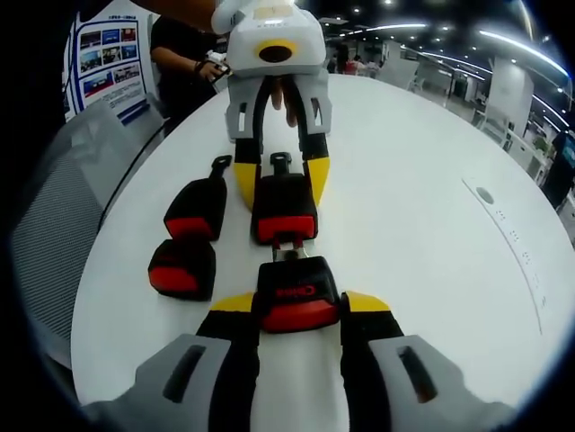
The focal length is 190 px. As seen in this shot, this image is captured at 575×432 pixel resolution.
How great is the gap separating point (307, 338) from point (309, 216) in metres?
0.09

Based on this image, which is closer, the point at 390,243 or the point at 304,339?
the point at 304,339

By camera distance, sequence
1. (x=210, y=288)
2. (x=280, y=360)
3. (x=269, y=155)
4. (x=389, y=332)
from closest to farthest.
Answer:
(x=389, y=332) → (x=280, y=360) → (x=210, y=288) → (x=269, y=155)

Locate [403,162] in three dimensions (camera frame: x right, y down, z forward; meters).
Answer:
(0.163, -0.076, 0.243)

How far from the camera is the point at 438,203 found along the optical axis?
0.594ft

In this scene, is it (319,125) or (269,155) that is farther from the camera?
(269,155)

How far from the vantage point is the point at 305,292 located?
105 millimetres

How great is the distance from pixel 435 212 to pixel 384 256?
9.5cm

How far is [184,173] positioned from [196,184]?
10.3 cm

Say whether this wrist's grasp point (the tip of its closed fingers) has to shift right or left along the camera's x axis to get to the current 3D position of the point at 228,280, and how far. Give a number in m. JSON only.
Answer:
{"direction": "left", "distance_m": 0.055}

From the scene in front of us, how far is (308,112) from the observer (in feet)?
0.52

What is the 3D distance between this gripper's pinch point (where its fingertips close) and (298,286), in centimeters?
2.4

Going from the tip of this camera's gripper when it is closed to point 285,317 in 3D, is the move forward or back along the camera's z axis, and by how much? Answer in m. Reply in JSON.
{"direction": "back", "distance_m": 0.029}

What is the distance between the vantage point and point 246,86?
0.451 feet

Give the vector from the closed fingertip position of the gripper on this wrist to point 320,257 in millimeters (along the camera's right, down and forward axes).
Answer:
(14, -31, 4)

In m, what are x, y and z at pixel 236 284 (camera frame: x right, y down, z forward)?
(-0.044, 0.055, 0.134)

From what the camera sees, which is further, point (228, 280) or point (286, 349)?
point (228, 280)

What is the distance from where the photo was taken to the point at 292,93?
15.3 cm

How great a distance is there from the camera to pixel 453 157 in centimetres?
26.4

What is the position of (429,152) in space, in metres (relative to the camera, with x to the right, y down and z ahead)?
(0.246, -0.111, 0.271)

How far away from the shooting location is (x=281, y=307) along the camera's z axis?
0.10 metres

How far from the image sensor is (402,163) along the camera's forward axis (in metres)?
0.24

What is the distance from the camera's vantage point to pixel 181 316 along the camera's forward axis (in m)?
0.11

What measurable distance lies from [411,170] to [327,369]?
257mm

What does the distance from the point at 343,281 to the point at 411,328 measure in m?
0.07

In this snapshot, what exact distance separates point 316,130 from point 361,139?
0.17 meters

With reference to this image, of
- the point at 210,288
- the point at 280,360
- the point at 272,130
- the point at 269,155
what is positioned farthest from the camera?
the point at 272,130
